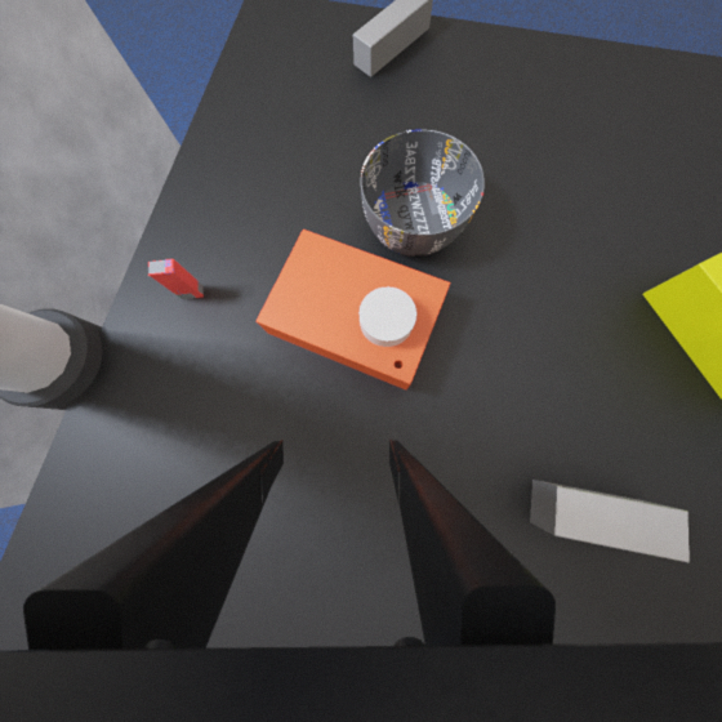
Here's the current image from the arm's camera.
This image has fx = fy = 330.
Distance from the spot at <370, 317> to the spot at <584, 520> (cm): 21.0 cm
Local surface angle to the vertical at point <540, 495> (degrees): 0°
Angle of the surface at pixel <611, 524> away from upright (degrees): 90°
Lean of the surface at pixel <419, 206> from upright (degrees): 90°
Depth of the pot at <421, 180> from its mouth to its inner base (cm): 4.9 cm
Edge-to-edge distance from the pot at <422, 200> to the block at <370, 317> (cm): 1.9 cm
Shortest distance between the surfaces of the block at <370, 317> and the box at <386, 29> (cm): 22.3 cm
